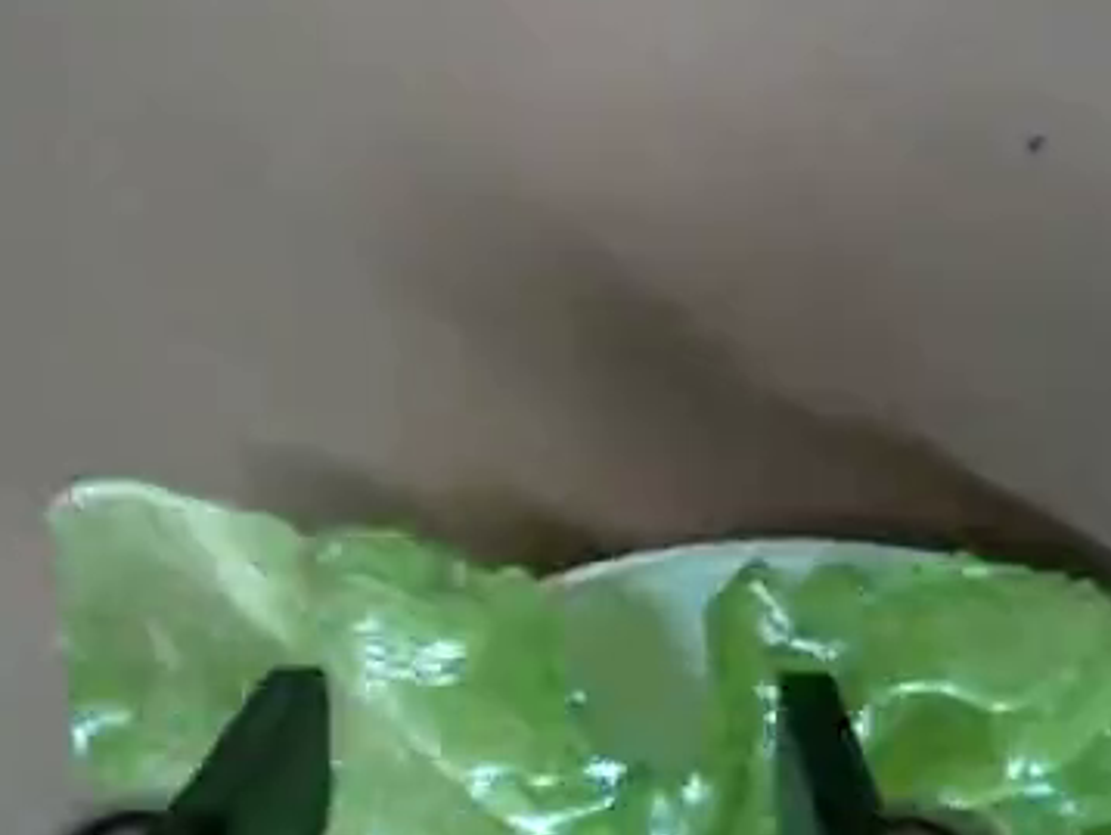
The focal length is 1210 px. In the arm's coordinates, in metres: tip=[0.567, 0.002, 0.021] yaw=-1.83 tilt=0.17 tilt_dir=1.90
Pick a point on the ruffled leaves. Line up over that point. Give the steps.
Ruffled leaves: pixel (550, 724)
Spot straight below the gripper: (556, 721)
Gap right in the image ≈ 0.000 m
Gap up in the image ≈ 0.002 m
Image right, in the arm's axes = (cos(yaw), sin(yaw)) = (cos(-1.83), sin(-1.83)) = (-0.256, -0.967)
Image up, in the arm's axes = (-sin(yaw), cos(yaw)) = (0.967, -0.256)
Move = gap right × image right + gap up × image up = 0.000 × (-0.256, -0.967) + 0.002 × (0.967, -0.256) = (0.002, -0.001) m
New position = tip + move = (0.567, 0.002) + (0.002, -0.001) = (0.569, 0.001) m
Distance to move = √(0.002² + (-0.001)²) = 0.002 m
Lined up before the move (within 0.02 m)? 0.002 < 0.02, so yes
